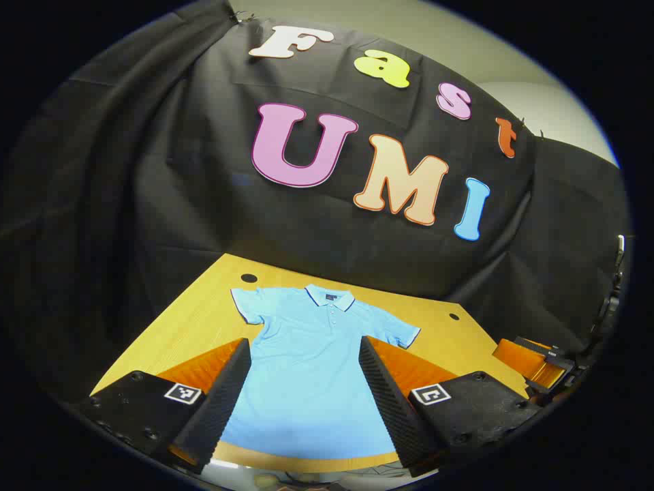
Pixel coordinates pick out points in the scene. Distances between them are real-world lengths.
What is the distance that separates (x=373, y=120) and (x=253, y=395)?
2.830ft

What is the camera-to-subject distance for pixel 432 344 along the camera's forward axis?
511 mm

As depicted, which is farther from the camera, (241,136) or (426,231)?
(426,231)

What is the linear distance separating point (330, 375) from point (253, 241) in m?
0.546

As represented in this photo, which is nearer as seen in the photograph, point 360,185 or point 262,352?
point 262,352

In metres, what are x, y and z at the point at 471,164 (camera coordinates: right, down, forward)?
(0.568, -0.357, 0.659)

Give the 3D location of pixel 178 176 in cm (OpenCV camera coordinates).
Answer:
(-49.2, -26.8, 57.3)

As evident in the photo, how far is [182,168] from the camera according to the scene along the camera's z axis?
1.855 feet

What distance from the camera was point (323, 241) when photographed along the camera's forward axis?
2.430 feet

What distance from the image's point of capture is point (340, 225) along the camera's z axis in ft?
2.379

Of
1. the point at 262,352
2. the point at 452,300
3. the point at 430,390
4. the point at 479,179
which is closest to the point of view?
the point at 430,390

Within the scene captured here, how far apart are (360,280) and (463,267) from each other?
1.535 ft

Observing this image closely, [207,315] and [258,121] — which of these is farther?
[258,121]

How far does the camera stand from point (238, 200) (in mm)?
654

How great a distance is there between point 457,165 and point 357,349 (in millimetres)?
771

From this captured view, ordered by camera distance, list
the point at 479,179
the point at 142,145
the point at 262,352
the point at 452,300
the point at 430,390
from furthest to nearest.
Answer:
the point at 452,300 > the point at 479,179 > the point at 142,145 > the point at 262,352 > the point at 430,390

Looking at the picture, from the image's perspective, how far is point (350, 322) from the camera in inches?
21.70

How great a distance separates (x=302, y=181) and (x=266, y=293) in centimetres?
40.0

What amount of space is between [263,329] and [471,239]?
2.731 feet

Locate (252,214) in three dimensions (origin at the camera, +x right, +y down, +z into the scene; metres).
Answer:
(-0.244, -0.117, 0.680)

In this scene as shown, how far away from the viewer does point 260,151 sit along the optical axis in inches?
23.73

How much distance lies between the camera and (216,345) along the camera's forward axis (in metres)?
0.336

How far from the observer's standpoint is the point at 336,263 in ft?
2.540
